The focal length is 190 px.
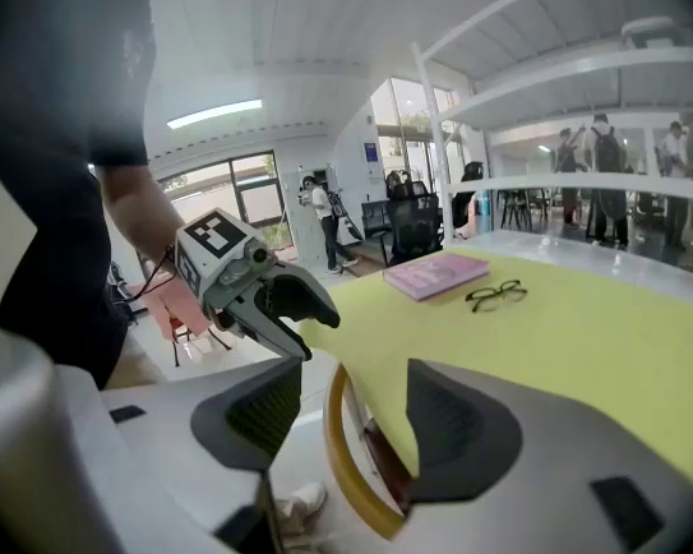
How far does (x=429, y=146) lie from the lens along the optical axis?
4.469 m

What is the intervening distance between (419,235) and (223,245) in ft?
5.803

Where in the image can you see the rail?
(346, 462)

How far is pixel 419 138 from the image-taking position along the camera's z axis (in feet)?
14.182

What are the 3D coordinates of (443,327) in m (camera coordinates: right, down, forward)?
(0.162, 0.086, 0.298)

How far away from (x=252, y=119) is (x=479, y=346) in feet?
13.216

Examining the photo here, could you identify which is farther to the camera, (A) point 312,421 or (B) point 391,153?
(B) point 391,153

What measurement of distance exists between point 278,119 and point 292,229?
208.6cm

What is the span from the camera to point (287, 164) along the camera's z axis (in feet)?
11.172

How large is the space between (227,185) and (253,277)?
4.301 meters

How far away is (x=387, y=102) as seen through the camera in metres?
3.766

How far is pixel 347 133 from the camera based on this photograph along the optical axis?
140.18 inches

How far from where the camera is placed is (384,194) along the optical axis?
421.8 centimetres

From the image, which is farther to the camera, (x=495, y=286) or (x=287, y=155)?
(x=287, y=155)

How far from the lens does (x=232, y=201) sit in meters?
3.451

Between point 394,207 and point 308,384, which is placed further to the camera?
point 394,207

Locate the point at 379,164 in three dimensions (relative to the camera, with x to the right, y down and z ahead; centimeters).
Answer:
(76.1, -260.0, 397.9)

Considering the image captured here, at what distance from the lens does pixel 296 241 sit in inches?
137.75
